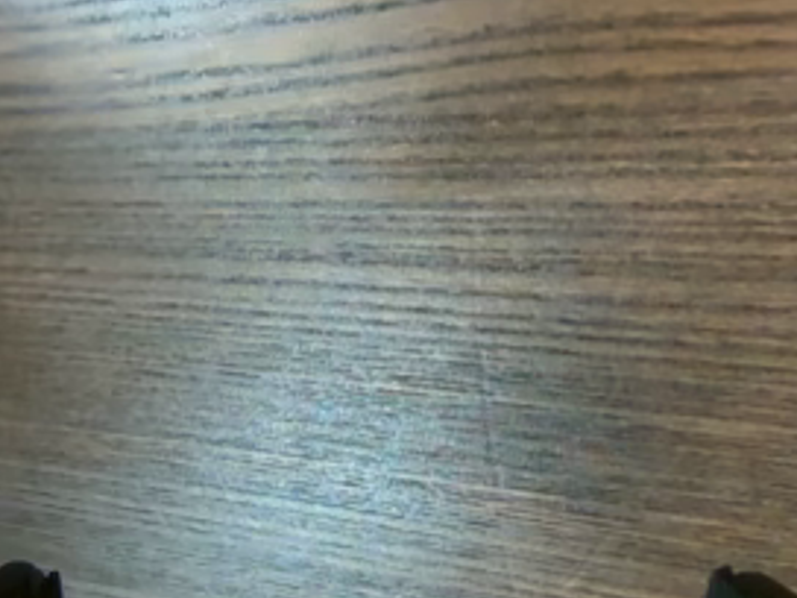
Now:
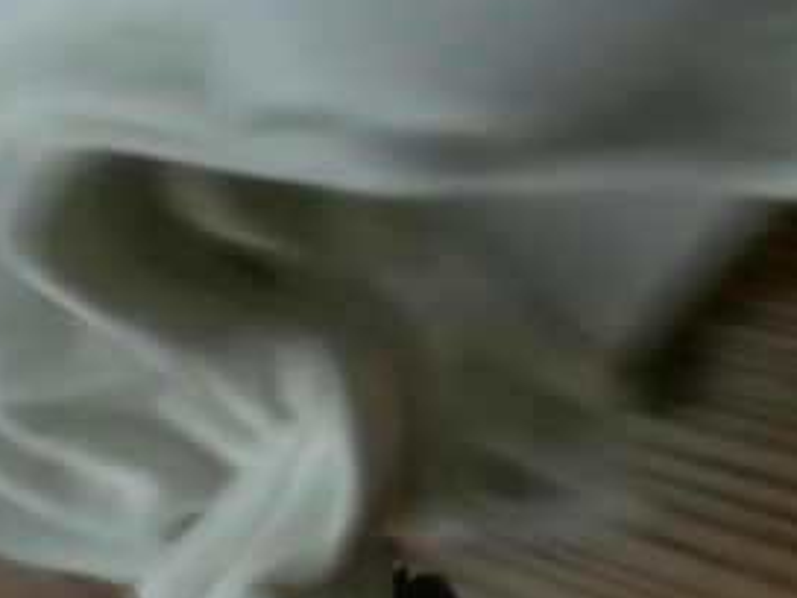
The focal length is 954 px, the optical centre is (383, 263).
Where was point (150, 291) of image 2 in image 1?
out of view
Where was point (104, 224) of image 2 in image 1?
out of view
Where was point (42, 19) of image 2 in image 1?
out of view
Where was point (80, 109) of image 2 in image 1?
out of view
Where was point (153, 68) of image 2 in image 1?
out of view
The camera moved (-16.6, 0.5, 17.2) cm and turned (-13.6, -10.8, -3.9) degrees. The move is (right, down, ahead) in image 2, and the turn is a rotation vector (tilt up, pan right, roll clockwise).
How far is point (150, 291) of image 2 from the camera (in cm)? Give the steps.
Match in image 1: out of view, so can't triangulate
Depth ≈ 12.6 cm
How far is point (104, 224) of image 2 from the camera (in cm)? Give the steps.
Match in image 1: out of view, so can't triangulate
Depth ≈ 12.6 cm
